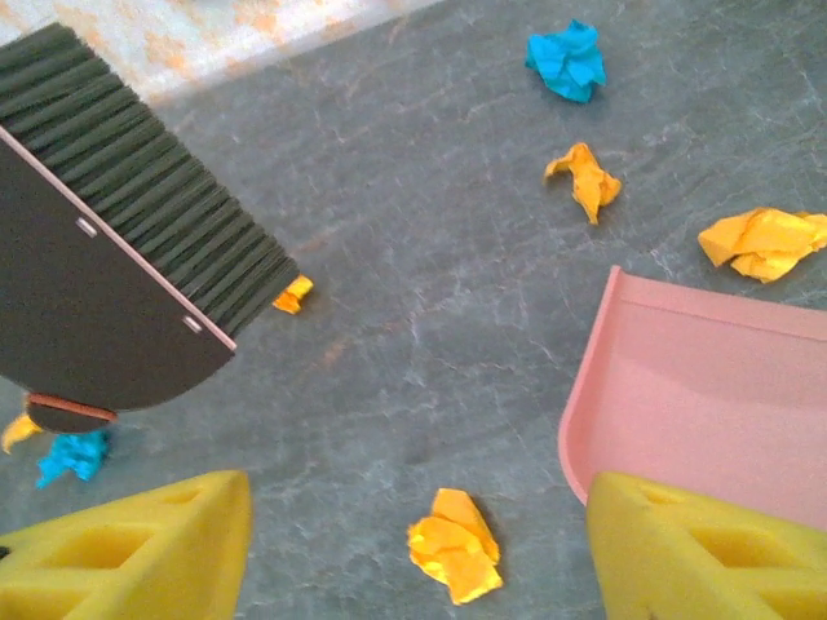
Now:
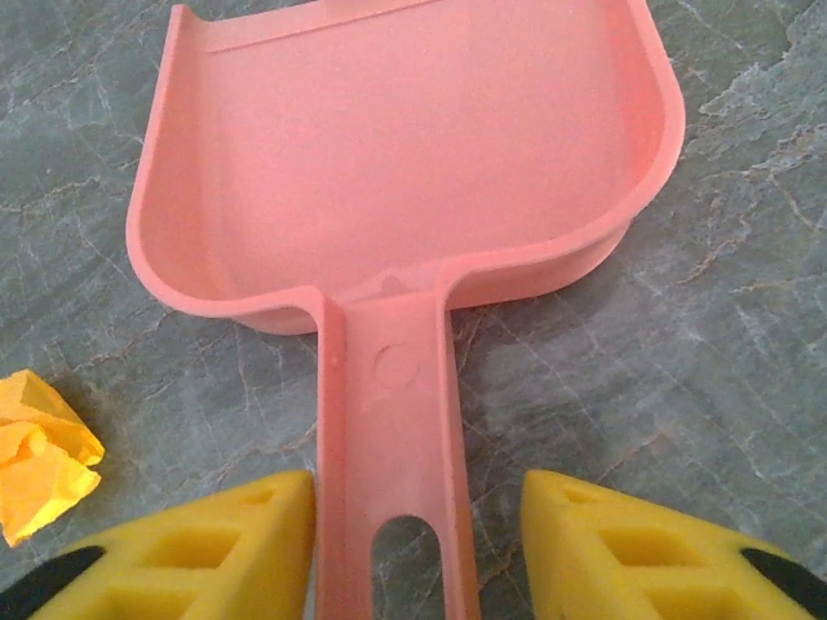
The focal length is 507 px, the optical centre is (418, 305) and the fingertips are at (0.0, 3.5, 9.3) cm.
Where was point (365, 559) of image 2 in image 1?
out of view
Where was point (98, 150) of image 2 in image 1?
[516, 347]
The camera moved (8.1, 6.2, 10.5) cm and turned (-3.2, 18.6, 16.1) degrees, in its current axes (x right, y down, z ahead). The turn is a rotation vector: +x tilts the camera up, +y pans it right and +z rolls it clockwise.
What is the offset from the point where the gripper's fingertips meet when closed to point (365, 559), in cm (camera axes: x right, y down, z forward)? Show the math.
Same point in image 1: out of view, so can't triangulate
Depth ≈ 8.8 cm
Right of the camera = (x - centre x) * depth / focal length = (365 - 418) * 8.8 / 507 = -0.9 cm
Down from the camera = (y - centre y) * depth / focal length = (559 - 305) * 8.8 / 507 = 4.4 cm
Offset = (right, down, depth) - fingertips = (-0.9, 4.4, 8.8) - (0.0, 3.5, 9.3) = (-0.9, 0.9, -0.5) cm
Would the fingertips close on that exact spot? yes
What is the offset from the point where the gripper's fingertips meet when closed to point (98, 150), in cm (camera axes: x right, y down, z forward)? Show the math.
Same point in image 1: (516, 347)
Lens distortion: small
Without the rotation = (516, 347) rotated by (3.2, -18.6, -16.1) degrees = (356, 313)
Parallax in x = 356 - 98 = 258 px
Pixels from centre = 356 - 418 = -62 px
Depth = (focal length * move right - pixels from centre * move ahead) / parallax = (507 * 8.1 - (-62) * 10.5) / 258 = (4106.7 - (-651)) / 258 = 4757.7 / 258 = 18.4 cm
Right of the camera ≈ -11.8 cm
Down from the camera ≈ -5.7 cm
Offset = (right, down, depth) - fingertips = (-11.8, -5.7, 18.4) - (0.0, 3.5, 9.3) = (-11.8, -9.2, 9.1) cm
Would the fingertips close on that exact spot? no
